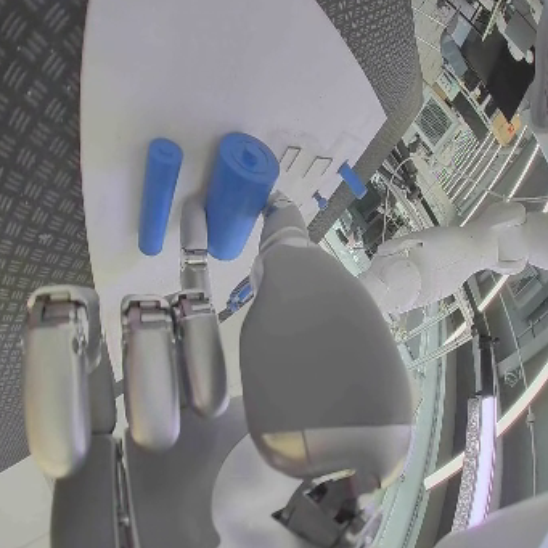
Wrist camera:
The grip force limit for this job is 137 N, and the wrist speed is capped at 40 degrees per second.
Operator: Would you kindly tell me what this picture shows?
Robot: It shows a metallic robotic hand at a white surface with blue cylinders and other small blue pieces on it.
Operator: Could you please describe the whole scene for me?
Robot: A silvery robotic hand reaches over a white work surface, with its fingers around a thick blue cylinder and a thinner blue cylinder lying nearby. A few small blue pieces sit further along the surface, which is bordered by dark textured material. In the background there is a white robotic arm in a brightly lit indoor space with strip lights.
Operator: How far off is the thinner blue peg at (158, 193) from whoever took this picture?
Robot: That's 8 cm.
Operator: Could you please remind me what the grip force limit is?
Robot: 137 N
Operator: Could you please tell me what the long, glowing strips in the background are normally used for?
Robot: Lighting the room
